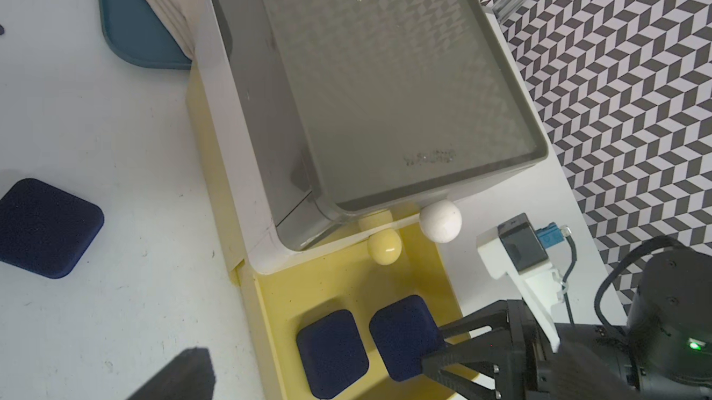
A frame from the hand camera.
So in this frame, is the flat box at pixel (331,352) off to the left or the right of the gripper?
left
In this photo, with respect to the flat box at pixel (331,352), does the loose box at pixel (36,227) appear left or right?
left
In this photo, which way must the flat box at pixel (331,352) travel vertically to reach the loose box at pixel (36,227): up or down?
up
